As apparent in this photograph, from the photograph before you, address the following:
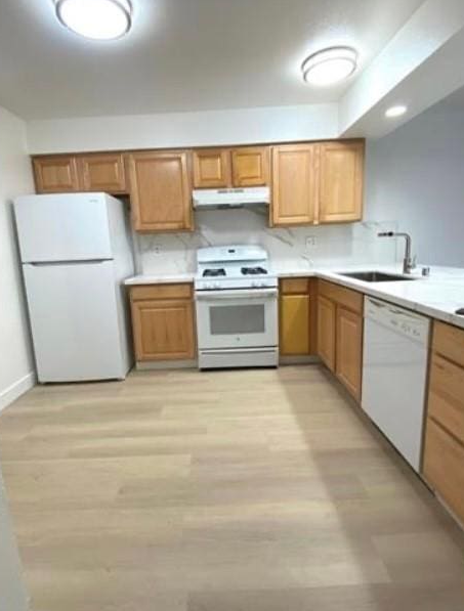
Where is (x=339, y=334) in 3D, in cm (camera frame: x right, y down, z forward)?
(79, 21, 242)

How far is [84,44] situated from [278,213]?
191 centimetres

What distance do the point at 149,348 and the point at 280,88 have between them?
245 centimetres

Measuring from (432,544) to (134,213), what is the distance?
296 centimetres

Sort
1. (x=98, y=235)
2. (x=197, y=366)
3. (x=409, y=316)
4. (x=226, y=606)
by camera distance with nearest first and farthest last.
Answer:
(x=226, y=606)
(x=409, y=316)
(x=98, y=235)
(x=197, y=366)

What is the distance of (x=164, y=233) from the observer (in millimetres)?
3274

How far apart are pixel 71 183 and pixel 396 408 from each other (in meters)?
3.10

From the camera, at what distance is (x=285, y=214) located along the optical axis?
9.99ft

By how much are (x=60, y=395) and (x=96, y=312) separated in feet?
2.37

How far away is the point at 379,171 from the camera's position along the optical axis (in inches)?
128

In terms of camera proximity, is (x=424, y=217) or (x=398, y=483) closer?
(x=398, y=483)

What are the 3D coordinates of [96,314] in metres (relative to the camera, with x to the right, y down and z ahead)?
(-1.16, 0.07, 2.71)

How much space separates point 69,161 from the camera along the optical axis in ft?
9.42

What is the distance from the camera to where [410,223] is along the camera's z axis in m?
3.33

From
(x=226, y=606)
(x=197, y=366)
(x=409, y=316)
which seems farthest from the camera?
(x=197, y=366)

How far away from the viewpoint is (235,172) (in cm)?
296

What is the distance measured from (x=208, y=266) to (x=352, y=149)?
1.72m

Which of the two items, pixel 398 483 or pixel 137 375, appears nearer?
pixel 398 483

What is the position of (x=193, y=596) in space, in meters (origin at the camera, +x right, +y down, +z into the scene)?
(-0.13, 0.97, 1.10)

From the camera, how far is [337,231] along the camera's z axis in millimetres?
3349

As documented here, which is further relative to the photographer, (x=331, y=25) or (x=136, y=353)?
(x=136, y=353)

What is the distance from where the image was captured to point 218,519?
4.60 feet

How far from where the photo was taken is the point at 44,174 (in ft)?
9.43
